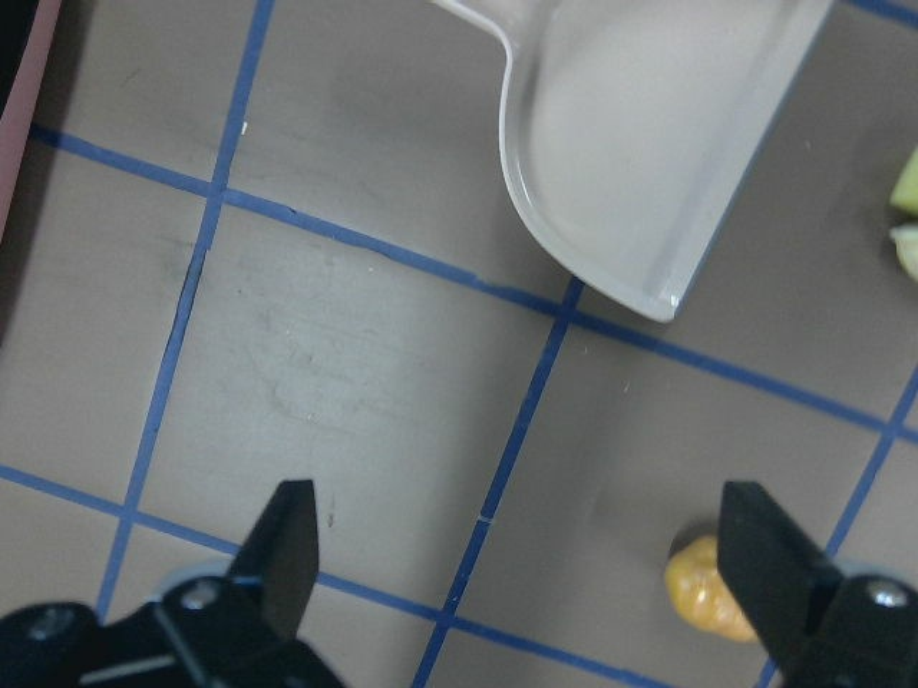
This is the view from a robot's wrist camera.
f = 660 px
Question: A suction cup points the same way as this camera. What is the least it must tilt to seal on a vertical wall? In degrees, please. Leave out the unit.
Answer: 82

